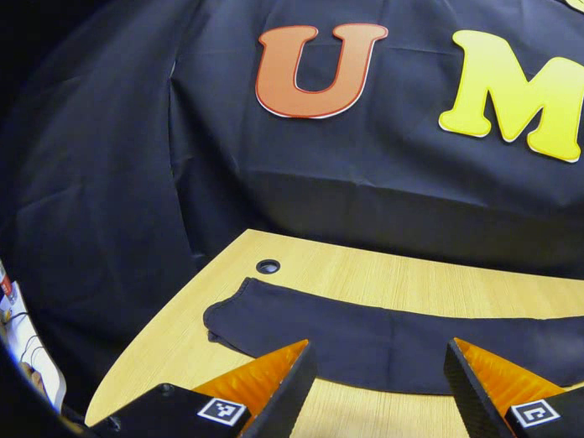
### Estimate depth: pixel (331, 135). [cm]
59.0 cm

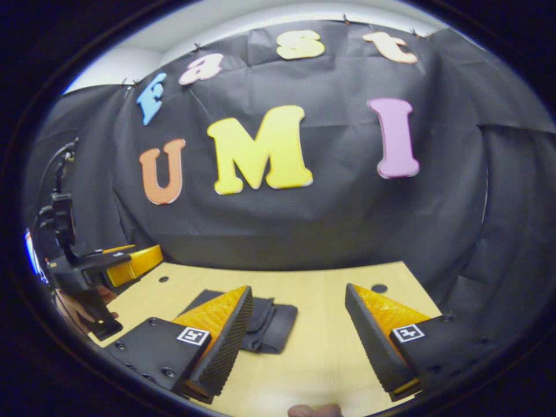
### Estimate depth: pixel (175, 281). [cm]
67.9 cm

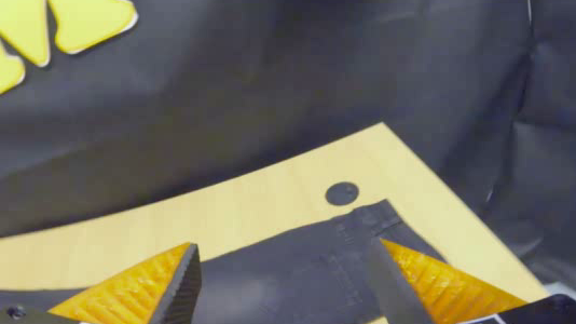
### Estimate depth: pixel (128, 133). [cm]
58.7 cm

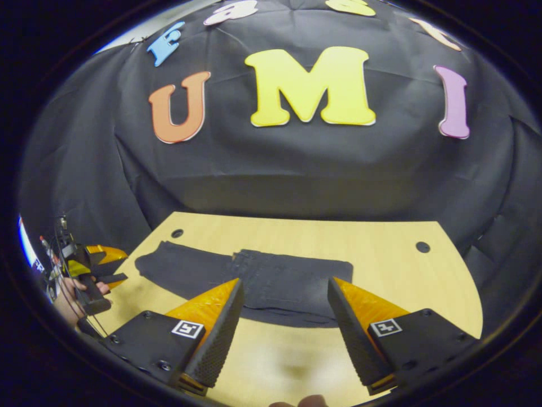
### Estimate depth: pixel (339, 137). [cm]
46.4 cm

